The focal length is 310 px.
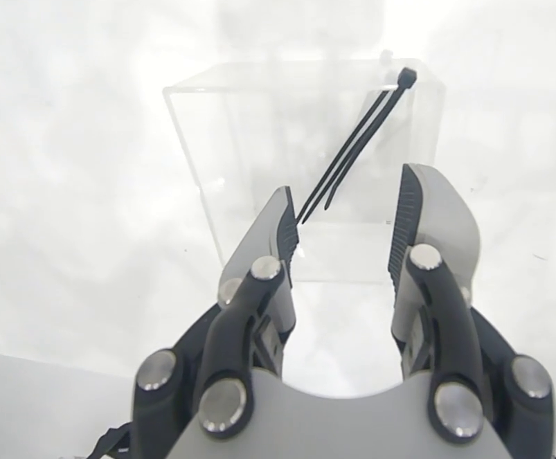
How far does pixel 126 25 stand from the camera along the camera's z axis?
139mm

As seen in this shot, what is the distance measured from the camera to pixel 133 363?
328 mm

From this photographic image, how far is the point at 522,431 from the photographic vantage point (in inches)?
2.49

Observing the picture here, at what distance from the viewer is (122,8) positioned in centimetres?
13.5

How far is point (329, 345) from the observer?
0.847ft

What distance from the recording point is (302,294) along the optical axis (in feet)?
0.742

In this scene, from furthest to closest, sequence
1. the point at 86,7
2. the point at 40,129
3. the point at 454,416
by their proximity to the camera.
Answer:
the point at 40,129 → the point at 86,7 → the point at 454,416

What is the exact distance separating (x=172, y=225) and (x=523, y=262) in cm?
21.8

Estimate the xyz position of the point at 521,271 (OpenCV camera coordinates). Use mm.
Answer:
(152, 27, 170)

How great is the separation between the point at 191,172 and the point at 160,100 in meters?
0.040

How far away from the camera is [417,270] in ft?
0.235

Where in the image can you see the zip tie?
(354, 144)

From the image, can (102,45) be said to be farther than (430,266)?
Yes

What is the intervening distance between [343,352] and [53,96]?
0.249m

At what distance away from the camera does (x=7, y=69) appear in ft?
0.548

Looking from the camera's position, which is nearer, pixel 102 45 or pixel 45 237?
pixel 102 45

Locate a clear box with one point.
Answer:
(199, 151)

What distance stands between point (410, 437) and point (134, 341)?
0.280 meters

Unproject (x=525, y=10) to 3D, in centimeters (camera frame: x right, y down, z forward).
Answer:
(9.6, -8.5, 9.2)
